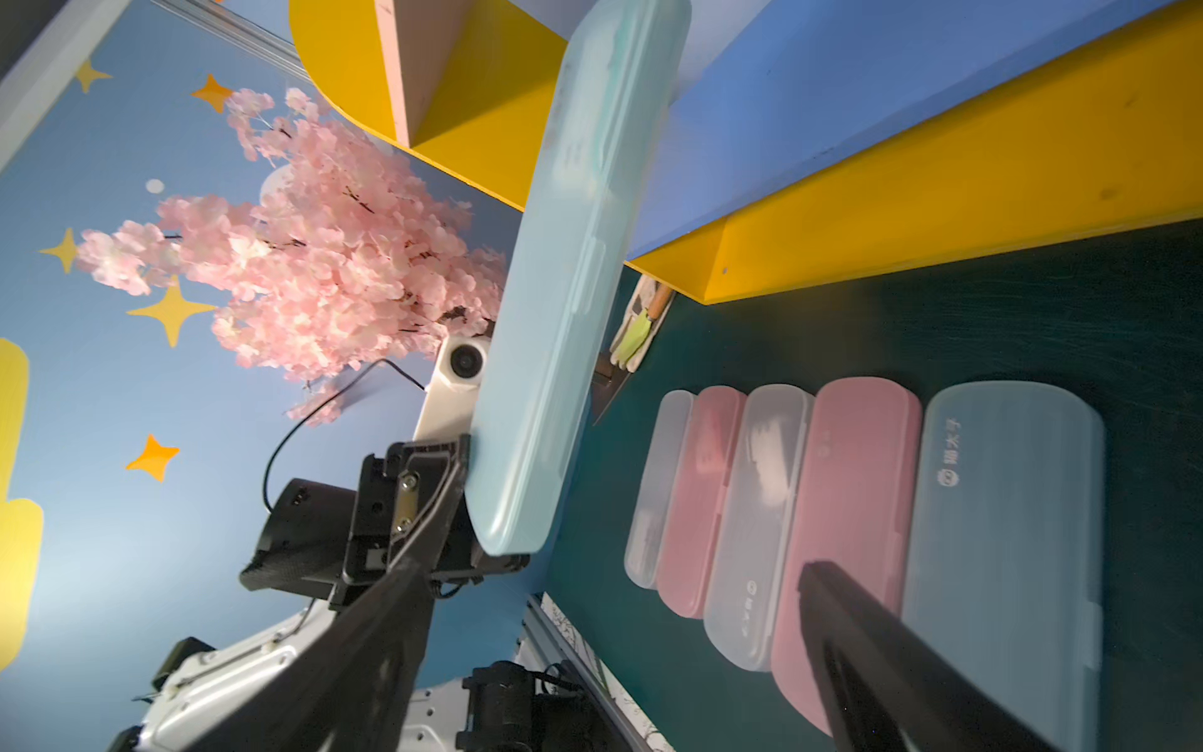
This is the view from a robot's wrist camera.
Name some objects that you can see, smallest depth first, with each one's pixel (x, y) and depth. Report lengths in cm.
1. yellow and blue shelf: [833, 141], 24.6 cm
2. pink plastic case: [856, 487], 29.3 cm
3. pink plastic case: [689, 541], 42.7 cm

